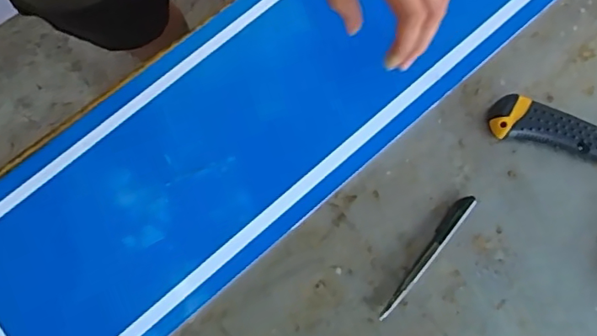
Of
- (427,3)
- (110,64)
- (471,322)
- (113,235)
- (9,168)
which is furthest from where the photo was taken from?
(110,64)

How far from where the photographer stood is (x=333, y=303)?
0.473 meters

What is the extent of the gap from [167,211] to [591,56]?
59.9 cm

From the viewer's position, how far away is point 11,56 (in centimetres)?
131.6

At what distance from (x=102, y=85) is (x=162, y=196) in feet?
1.930

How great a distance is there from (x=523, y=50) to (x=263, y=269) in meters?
0.318

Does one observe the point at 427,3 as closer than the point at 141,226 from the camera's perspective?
Yes

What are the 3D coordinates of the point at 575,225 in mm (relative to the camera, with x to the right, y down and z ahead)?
(250, 52, 470)

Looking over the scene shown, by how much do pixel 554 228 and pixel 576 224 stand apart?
0.021m

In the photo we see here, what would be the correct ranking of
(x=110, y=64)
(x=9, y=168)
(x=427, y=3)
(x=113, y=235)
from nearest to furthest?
1. (x=427, y=3)
2. (x=9, y=168)
3. (x=113, y=235)
4. (x=110, y=64)

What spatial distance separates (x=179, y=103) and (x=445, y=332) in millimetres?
537

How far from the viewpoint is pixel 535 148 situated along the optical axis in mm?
483

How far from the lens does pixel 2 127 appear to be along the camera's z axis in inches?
50.74

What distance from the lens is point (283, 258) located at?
1.587 feet

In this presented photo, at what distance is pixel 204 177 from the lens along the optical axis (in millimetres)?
828

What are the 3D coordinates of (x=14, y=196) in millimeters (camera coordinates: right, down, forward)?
(-248, 24, 494)

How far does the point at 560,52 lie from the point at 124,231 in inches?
24.36

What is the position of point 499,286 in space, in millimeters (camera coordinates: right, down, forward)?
(176, 103, 464)

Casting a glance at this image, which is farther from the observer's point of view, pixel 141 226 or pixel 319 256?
pixel 141 226

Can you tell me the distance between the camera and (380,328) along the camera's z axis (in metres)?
0.467

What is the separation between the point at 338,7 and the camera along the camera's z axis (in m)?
0.395

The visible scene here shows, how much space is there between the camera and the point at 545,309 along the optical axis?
45.8 centimetres

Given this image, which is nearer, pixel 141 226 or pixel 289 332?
pixel 289 332
